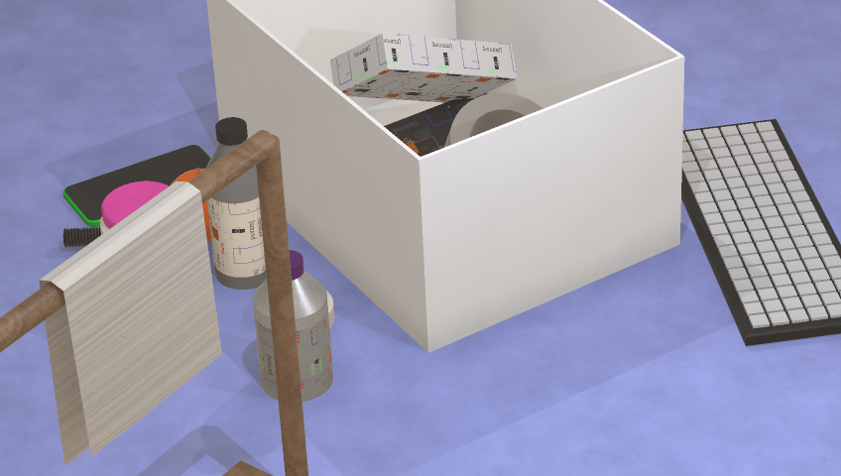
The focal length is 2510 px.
- sensor-to-keyboard located at [763, 231] distance: 2.49 metres
- depth to the bottle located at [236, 217]: 2.42 metres
- measured depth of point [635, 229]: 2.46 metres
- point [580, 397] depth (from camera): 2.32 metres
- viewer distance to point [250, 473]: 2.23 metres
